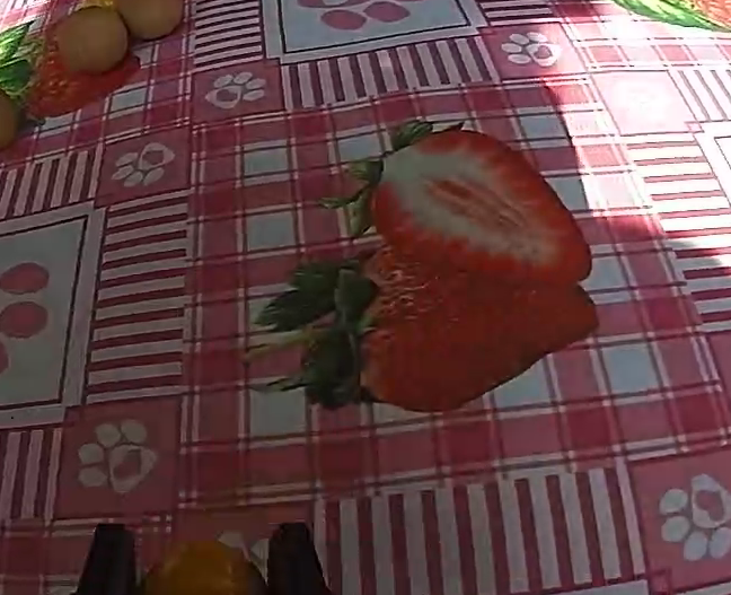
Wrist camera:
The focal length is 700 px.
How far away does the spot at (724,338) sit from the point where this was shot in cm? Digits only. 15.0
Can you measure the spot at (704,541) to the spot at (392,341) in cm? Digits only. 8.2
What is the depth value of the spot at (244,25) in cm? Digits only. 23.5
Tell me the distance from the viewpoint to the spot at (392,341). Use cm. Digits only. 15.6
between the spot at (306,359) and the spot at (704,541) which is further from camera spot at (306,359)
The spot at (103,379) is less than 10 centimetres from camera, true? True or false? False.
